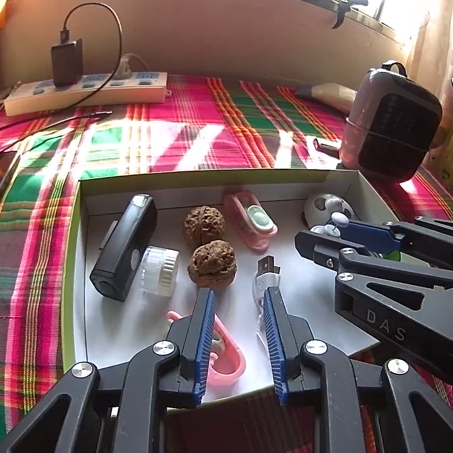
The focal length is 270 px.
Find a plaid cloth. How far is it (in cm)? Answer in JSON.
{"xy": [241, 446], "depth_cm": 10.6}
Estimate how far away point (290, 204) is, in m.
0.234
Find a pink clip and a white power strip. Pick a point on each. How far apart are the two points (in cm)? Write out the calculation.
Pink clip: at (244, 210), depth ~ 19.0 cm
White power strip: at (141, 87), depth ~ 31.0 cm
Difference across the image ~ 21.8 cm
Depth difference = 31.0 - 19.0 = 12.0 cm
Straight-line distance = sqrt(difference across the image**2 + depth difference**2) = sqrt(21.8**2 + 12.0**2) = 24.9 cm
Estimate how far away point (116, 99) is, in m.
0.309
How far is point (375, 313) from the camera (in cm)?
9.2
